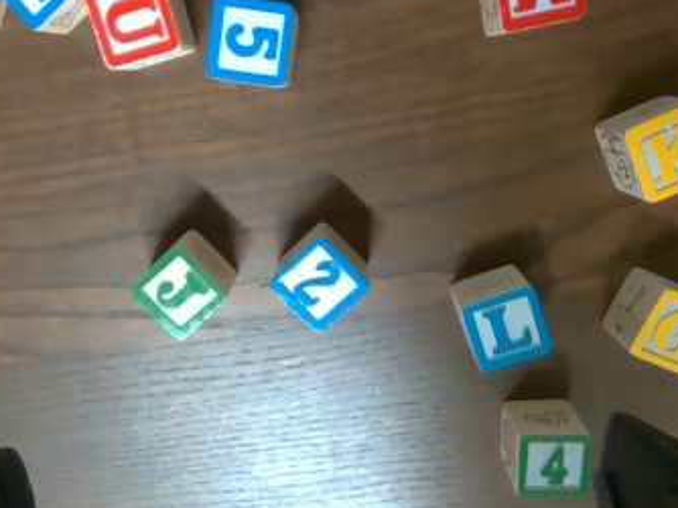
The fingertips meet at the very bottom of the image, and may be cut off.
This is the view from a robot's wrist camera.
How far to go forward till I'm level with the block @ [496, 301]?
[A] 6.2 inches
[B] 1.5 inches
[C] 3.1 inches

[A]

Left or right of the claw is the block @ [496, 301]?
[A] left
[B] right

[B]

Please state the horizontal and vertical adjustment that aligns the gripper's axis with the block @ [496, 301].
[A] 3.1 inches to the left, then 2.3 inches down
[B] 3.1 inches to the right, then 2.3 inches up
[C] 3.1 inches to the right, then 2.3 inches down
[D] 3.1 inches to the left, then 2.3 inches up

[C]

